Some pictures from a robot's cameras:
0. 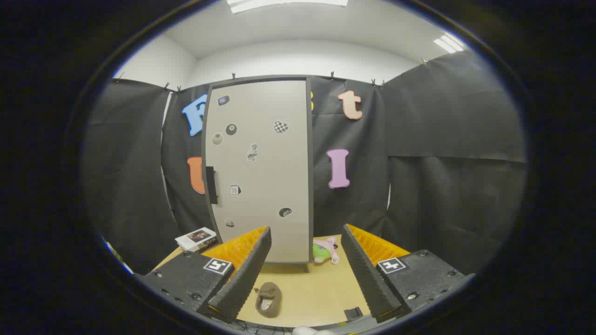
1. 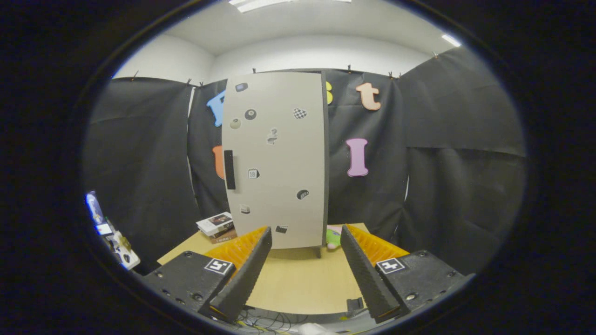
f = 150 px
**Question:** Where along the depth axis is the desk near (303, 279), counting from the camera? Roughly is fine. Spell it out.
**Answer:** forty-nine centimetres

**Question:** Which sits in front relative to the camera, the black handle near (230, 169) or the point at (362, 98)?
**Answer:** the black handle near (230, 169)

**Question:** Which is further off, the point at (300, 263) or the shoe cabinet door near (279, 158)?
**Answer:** the point at (300, 263)

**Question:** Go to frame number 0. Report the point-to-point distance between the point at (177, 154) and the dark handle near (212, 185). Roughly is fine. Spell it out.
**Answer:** eighty centimetres

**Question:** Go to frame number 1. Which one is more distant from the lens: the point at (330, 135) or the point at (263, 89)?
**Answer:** the point at (330, 135)

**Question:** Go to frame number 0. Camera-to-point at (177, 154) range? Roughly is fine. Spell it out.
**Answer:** eighty-seven centimetres

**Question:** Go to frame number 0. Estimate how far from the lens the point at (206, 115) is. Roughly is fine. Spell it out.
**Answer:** forty-three centimetres

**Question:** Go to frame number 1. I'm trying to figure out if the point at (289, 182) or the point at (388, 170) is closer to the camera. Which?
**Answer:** the point at (289, 182)

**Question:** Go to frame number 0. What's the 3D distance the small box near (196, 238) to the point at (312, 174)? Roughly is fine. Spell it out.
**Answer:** seventy-seven centimetres

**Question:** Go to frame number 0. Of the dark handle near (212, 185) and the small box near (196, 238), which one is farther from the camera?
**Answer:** the small box

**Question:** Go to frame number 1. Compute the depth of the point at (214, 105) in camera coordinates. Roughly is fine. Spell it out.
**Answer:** one hundred four centimetres

